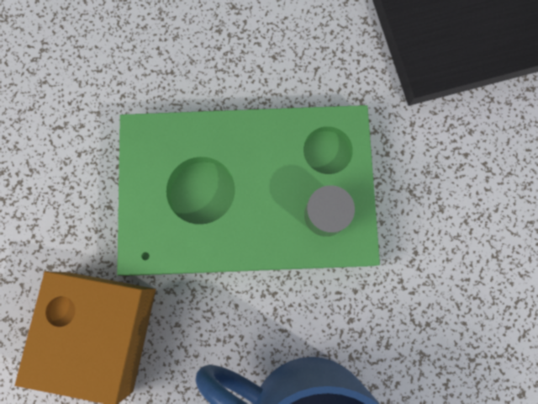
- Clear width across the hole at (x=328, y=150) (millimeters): 31
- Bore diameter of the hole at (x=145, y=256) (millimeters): 5
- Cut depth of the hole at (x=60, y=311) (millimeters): 6
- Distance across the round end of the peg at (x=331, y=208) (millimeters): 27
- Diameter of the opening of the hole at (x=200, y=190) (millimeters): 43
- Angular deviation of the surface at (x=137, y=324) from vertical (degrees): 1
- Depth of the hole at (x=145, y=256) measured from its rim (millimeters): 4
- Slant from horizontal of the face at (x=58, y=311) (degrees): 0
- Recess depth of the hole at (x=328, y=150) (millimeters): 10
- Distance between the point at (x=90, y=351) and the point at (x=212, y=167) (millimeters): 132
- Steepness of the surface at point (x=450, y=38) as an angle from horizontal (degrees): 0
